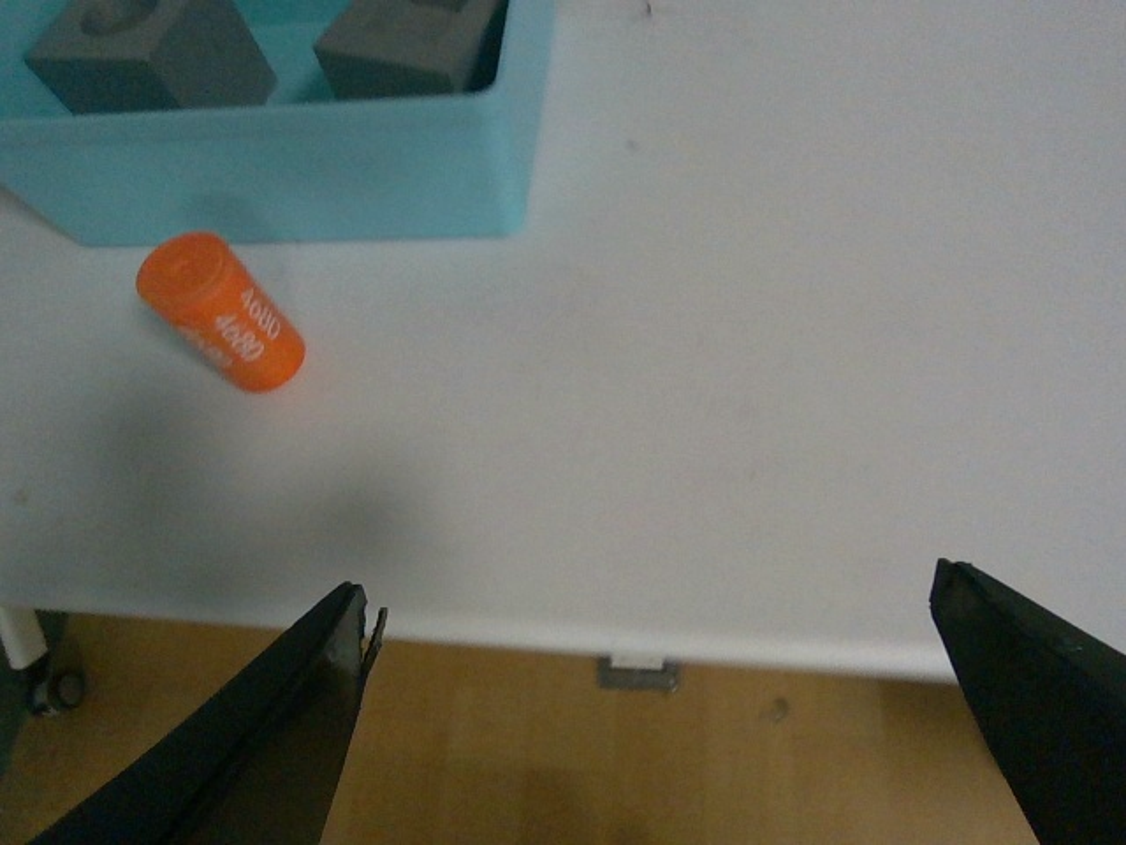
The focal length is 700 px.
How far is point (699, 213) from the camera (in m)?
0.413
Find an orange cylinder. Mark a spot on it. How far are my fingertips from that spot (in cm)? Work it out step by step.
Where the fingertips would meet: pixel (618, 588), depth ~ 10.0 cm
Orange cylinder: pixel (194, 280), depth ~ 32.0 cm
Ahead = object depth - fingertip depth = 32.0 - 10.0 = 22.0 cm
Right of the fingertips ~ -17.8 cm
Down from the fingertips ~ -9.2 cm
Total distance = sqrt(ahead**2 + right**2 + down**2) = sqrt(22.0**2 + (-17.8)**2 + (-9.2)**2) = 29.8 cm
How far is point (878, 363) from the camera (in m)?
0.356
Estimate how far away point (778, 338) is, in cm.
36.8
